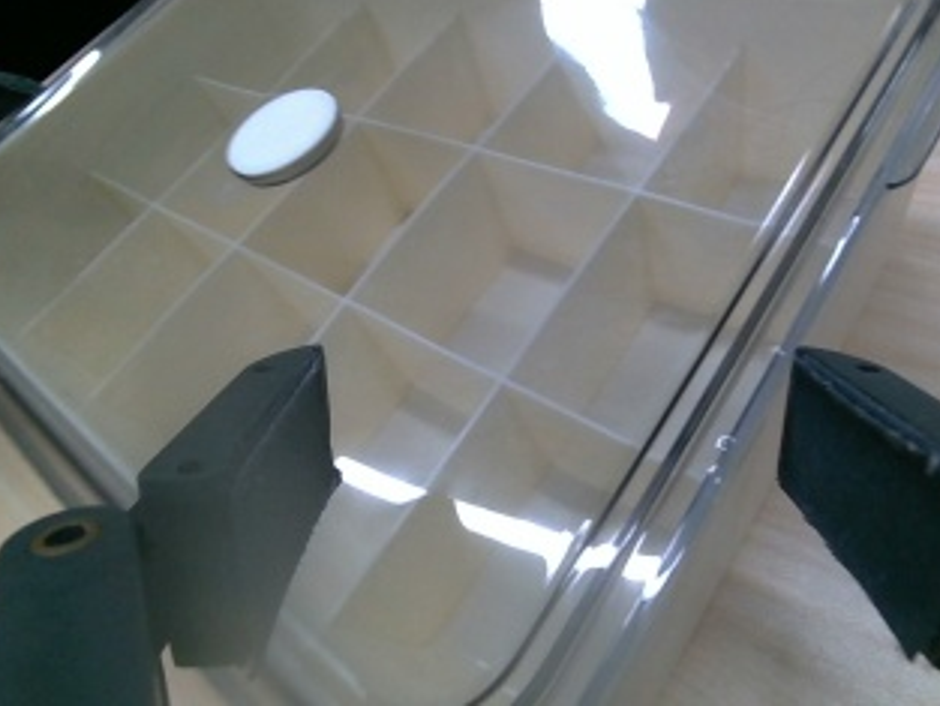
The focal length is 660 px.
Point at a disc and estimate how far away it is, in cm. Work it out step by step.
Pixel: (286, 133)
Edges: (243, 179), (328, 94)
Apparent size = sqrt((328 - 243)^2 + (179 - 94)^2) = 120 px
Physical size: about 3.5 cm
Distance = focal length * physical size / apparent size = 660 * 3.5 / 120 = 19.2 cm
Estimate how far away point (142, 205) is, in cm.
25.1
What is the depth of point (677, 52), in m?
0.207
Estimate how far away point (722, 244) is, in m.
0.169
